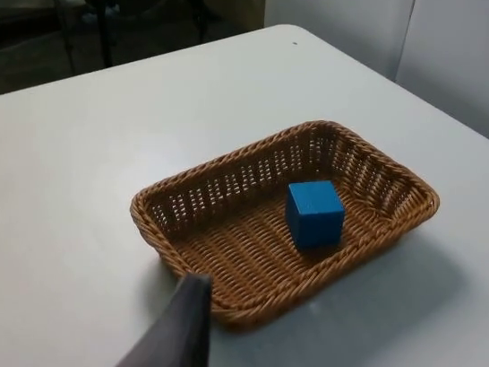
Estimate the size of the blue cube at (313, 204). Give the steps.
Real size ≈ 7.0 cm
Edges: (312, 182), (317, 247)
Size in pixels = √((317 - 312)² + (247 - 182)²) = 65 px
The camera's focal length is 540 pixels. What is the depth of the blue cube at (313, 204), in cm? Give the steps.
Depth = focal length × real size / size in pixels = 540 × 7.0 / 65 = 58.2 cm
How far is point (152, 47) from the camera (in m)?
2.755
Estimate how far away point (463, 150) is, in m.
0.775
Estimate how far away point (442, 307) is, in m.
0.557
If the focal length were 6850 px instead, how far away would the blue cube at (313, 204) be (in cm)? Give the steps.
Depth = focal length × real size / size in pixels = 6850 × 7.0 / 65 = 737.7 cm
